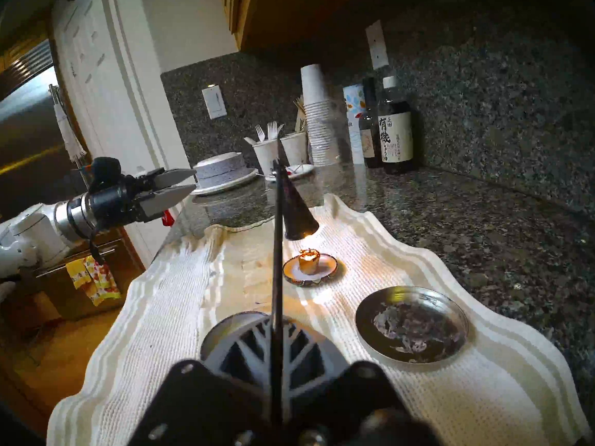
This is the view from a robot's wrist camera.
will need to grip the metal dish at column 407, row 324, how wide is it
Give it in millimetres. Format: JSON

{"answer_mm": 83}

